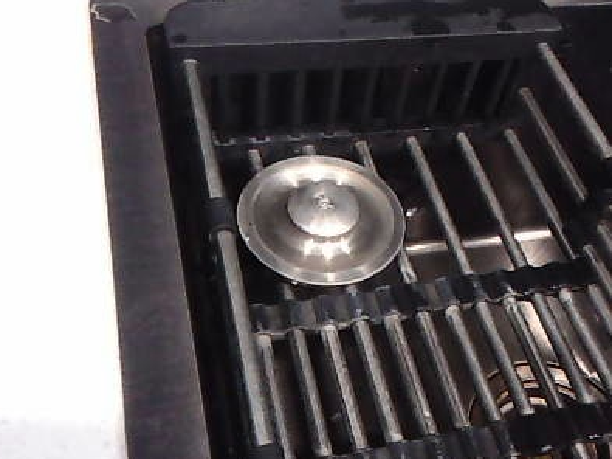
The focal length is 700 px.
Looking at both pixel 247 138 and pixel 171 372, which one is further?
pixel 247 138

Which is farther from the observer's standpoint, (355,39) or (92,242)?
(355,39)

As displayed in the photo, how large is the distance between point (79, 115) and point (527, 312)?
9.44 inches

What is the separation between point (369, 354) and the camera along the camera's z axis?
1.063 ft

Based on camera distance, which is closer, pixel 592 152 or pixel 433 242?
pixel 592 152

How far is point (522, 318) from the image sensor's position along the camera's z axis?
343mm

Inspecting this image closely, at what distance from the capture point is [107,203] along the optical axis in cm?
28.0

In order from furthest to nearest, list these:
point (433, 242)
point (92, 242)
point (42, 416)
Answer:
point (433, 242), point (92, 242), point (42, 416)

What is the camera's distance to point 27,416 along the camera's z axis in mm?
225

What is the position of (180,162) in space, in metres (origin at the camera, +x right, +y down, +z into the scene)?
(-0.055, -0.030, 0.319)

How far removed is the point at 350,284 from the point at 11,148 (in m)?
0.16

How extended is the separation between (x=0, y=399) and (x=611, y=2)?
1.233ft

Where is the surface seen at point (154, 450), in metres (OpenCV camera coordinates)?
(-0.046, 0.068, 0.218)

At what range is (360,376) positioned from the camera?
32.7cm

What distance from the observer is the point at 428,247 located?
38.6 cm

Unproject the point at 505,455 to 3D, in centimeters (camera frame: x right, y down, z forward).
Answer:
(8.6, 9.8, 29.7)

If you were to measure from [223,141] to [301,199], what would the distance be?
66 mm

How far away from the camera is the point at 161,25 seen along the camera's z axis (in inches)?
13.94

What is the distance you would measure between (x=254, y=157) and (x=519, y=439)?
0.20 metres

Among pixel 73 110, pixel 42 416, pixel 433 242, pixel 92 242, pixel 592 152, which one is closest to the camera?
pixel 42 416

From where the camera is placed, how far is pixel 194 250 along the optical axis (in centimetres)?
28.7

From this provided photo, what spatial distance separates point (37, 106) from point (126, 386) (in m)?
0.14

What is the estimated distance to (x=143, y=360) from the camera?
9.37 inches
